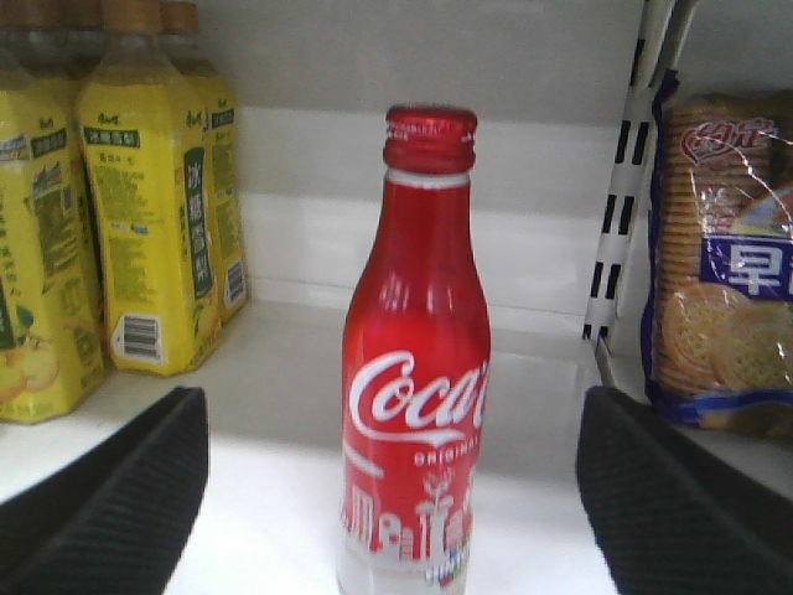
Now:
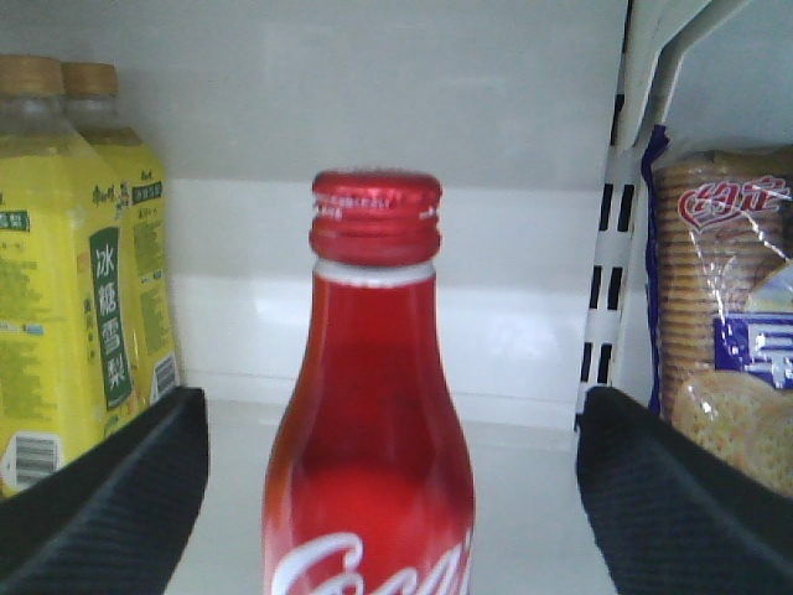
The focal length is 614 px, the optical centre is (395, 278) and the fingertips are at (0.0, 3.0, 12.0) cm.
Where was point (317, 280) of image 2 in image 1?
[387, 183]
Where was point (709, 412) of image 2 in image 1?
[692, 316]
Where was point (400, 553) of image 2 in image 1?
[438, 367]
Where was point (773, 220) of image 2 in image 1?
[761, 155]
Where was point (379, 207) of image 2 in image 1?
[434, 132]
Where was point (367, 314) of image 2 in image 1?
[421, 207]
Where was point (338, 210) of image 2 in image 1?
[406, 133]
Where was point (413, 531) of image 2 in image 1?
[447, 353]
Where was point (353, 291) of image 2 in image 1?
[413, 191]
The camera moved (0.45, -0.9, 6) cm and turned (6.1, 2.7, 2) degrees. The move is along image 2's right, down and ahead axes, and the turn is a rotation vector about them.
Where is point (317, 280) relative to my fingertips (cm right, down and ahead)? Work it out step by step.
Same point in image 1: (387, 183)
Lens distortion: small
Without the rotation = (387, 183) rotated by (-6.1, -2.7, -2) degrees = (356, 250)
Parallax in x = 356 - 317 = 39 px
Pixels from centre = 356 - 395 = -39 px
Depth = (focal length × move right - pixels from centre × move ahead) / parallax = (614 × 0.45 - (-39) × 6) / 39 = (276.3 - (-234)) / 39 = 510.3 / 39 = 13.1 cm
Right of the camera = (x - centre x) × depth / focal length = (317 - 395) × 13.1 / 614 = -1.7 cm
Down from the camera = (y - centre y) × depth / focal length = (280 - 278) × 13.1 / 614 = 0.0 cm
Offset = (right, down, depth) - fingertips = (-1.7, 0.0, 13.1) - (0.0, 3.0, 12.0) = (-1.7, -3.0, 1.1) cm
Between the fingers? no
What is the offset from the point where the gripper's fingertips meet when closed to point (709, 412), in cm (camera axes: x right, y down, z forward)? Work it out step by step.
Same point in image 1: (692, 316)
Lens distortion: small
Without the rotation = (692, 316) rotated by (-6.1, -2.7, -2) degrees = (662, 371)
Parallax in x = 662 - 709 = -47 px
Pixels from centre = 662 - 395 = 267 px
Depth = (focal length × move right - pixels from centre × move ahead) / parallax = (614 × 0.45 - 267 × 6) / (-47) = (276.3 - 1602) / (-47) = -1325.7 / (-47) = 28.2 cm
Right of the camera ≈ 14.3 cm
Down from the camera ≈ 6.1 cm
Offset = (right, down, depth) - fingertips = (14.3, 6.1, 28.2) - (0.0, 3.0, 12.0) = (14.3, 3.1, 16.2) cm
Between the fingers? no
